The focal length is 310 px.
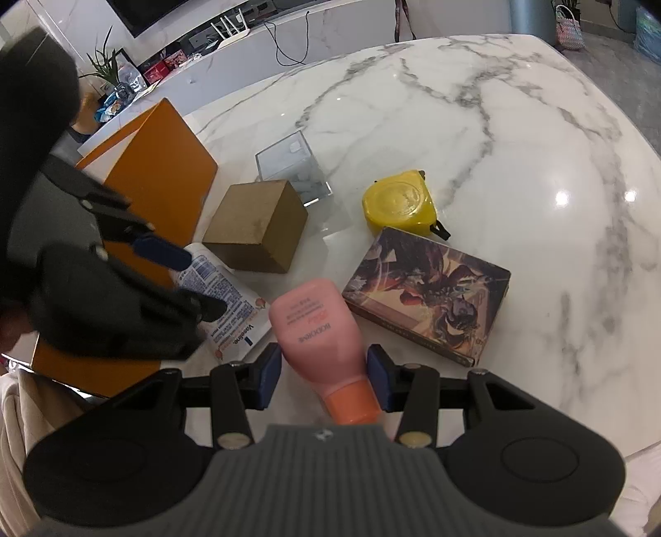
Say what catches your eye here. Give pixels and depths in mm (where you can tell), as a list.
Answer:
- picture-printed box [430,289]: 162 mm
- pink pump bottle [320,335]: 136 mm
- brown cardboard cube [256,225]: 201 mm
- yellow tape measure [399,205]: 200 mm
- white marble table [517,145]: 214 mm
- clear box [293,165]

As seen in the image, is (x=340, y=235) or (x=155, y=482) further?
(x=340, y=235)

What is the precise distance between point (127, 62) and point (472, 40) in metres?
2.155

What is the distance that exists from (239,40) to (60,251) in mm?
1709

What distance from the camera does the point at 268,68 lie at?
1362mm

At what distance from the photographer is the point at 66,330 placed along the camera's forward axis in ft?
0.214

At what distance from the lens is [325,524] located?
0.035 meters

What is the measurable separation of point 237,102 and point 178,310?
455 millimetres

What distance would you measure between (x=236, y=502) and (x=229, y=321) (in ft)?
0.591

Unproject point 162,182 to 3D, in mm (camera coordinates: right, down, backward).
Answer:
(-153, -91, -252)

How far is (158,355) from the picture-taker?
10.2 cm

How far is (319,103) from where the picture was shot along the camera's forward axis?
1.125 feet

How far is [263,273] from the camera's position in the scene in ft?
0.782

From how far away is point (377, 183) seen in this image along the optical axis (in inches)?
8.45

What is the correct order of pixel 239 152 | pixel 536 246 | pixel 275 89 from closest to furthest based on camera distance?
1. pixel 536 246
2. pixel 239 152
3. pixel 275 89

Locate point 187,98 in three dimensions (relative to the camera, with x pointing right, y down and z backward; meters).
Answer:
(-0.832, -1.089, -1.496)

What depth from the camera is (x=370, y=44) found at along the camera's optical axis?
3.992 ft

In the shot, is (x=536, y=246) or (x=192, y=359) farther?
(x=192, y=359)
